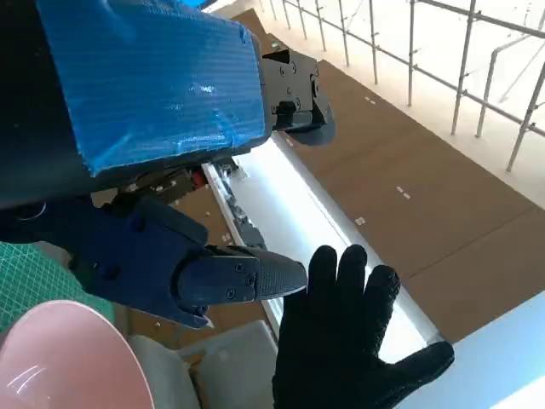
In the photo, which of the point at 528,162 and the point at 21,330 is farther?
the point at 528,162

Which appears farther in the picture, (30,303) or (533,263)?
(533,263)

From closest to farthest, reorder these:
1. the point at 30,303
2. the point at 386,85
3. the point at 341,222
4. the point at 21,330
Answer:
1. the point at 21,330
2. the point at 30,303
3. the point at 341,222
4. the point at 386,85

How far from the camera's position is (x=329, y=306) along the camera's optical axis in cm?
26.9

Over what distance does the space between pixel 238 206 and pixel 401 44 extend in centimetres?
202.3

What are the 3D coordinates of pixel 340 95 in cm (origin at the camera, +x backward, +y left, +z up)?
(-277.5, -57.3, 92.9)

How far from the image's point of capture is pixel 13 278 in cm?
39.4

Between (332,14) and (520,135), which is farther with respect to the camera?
(332,14)

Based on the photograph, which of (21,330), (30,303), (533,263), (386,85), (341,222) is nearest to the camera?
(21,330)

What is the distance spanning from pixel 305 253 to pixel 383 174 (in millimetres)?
718

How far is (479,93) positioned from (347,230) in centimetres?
154.7

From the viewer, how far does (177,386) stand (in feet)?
4.19

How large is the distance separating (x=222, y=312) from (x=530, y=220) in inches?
63.24

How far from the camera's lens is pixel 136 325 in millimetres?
1821

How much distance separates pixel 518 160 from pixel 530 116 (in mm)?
296

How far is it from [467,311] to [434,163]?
0.93m

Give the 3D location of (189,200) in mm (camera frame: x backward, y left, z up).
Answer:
(-2463, 603, 44)

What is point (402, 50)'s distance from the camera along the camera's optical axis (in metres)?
2.93

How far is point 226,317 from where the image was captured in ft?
5.72

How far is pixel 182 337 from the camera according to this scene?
166.4 centimetres

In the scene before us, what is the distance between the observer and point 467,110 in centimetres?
257.6

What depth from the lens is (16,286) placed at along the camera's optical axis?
15.39 inches

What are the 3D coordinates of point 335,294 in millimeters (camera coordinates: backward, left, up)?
(-274, -53, -72)
